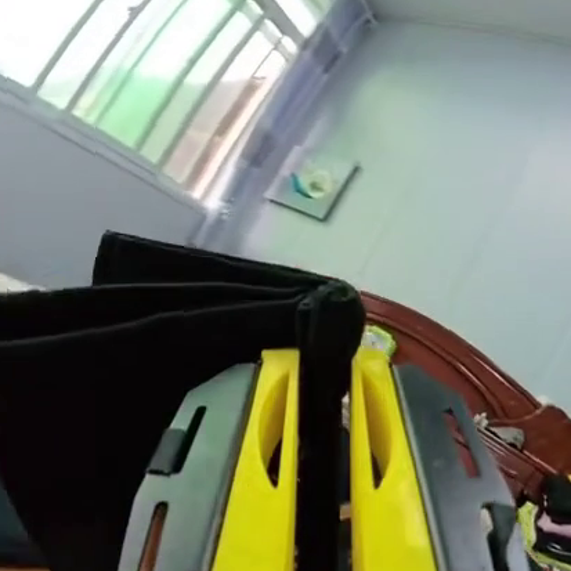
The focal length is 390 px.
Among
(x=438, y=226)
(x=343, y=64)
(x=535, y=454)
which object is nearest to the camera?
(x=535, y=454)

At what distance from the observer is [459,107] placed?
2.501 metres

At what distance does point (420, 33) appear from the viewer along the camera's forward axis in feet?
9.501

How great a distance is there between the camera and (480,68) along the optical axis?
2.501m

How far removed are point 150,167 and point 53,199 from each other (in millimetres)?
721

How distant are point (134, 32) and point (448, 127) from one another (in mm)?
2239

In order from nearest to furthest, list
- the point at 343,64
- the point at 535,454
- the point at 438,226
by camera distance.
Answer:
the point at 535,454
the point at 438,226
the point at 343,64

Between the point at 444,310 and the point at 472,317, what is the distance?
176mm

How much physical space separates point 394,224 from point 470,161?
0.669 meters

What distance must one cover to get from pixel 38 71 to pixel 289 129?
2.000 metres

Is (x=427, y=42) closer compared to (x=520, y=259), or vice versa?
(x=520, y=259)

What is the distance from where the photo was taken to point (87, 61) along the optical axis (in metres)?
2.202

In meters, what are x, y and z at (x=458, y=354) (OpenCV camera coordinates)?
(0.965, 0.364, 2.012)

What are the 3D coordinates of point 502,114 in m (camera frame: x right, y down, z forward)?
(1.429, -1.229, 2.306)

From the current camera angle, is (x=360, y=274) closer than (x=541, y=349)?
No

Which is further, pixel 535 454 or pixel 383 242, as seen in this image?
pixel 383 242

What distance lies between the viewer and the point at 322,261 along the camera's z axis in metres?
2.785

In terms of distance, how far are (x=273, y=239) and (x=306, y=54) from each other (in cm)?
160.2

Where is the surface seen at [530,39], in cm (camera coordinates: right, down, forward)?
(178.6, -199.4, 235.1)

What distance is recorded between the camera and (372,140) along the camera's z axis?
2.827 metres

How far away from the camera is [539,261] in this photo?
1.936 m

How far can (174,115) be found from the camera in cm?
279.1

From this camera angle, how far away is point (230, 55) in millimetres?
2836
